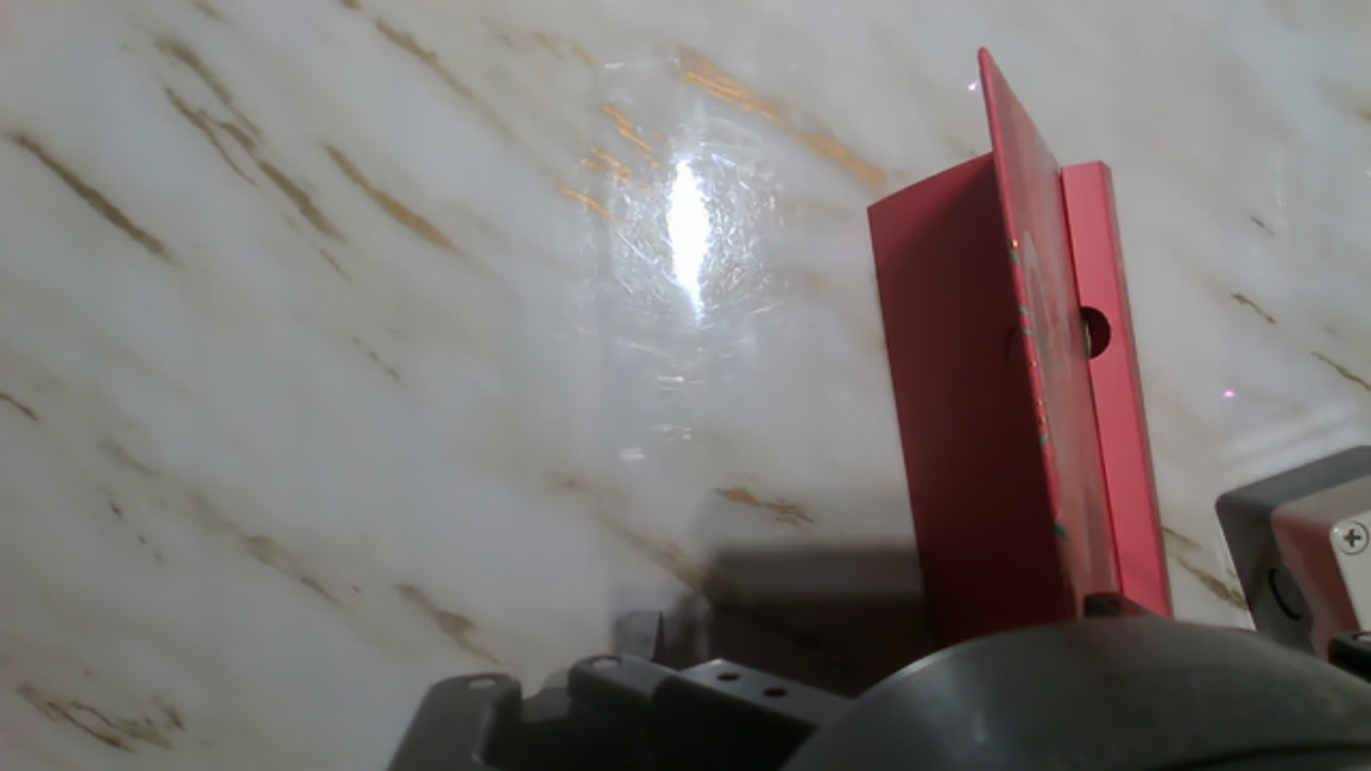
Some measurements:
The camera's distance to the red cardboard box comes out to thirty-five centimetres.
